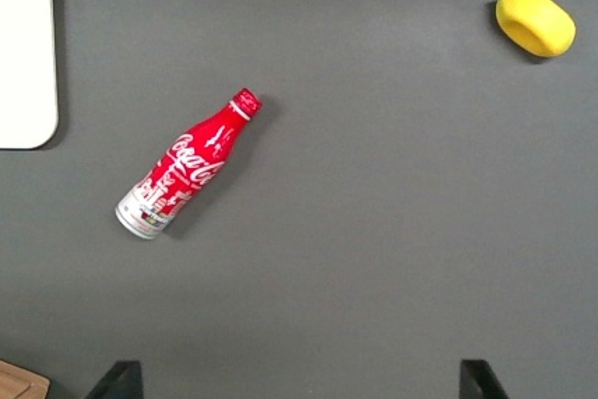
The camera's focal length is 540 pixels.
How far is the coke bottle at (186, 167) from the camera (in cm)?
56.0
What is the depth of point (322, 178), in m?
0.600
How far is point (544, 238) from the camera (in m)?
0.606
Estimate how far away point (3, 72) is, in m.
0.587
